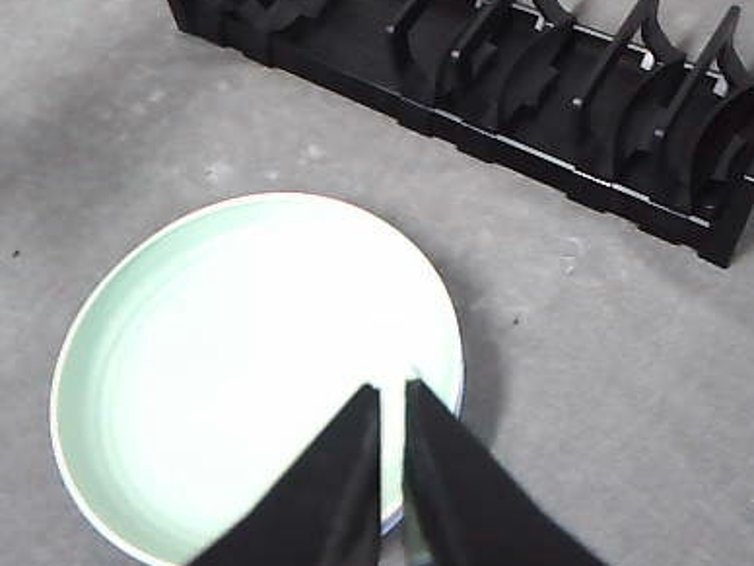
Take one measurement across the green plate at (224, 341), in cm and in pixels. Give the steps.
True size: about 20.4 cm
Opposite edges: (51, 414), (459, 336)
Apparent size = sqrt((459 - 51)^2 + (414 - 336)^2) = 415 px
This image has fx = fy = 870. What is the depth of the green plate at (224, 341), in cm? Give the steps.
Depth = focal length * true size / apparent size = 870 * 20.4 / 415 = 42.8 cm
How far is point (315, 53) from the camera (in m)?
0.577
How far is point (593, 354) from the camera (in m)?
0.454
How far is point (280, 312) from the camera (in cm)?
47.6
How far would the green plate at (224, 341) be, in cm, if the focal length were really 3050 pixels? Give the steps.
Depth = focal length * true size / apparent size = 3050 * 20.4 / 415 = 149.9 cm
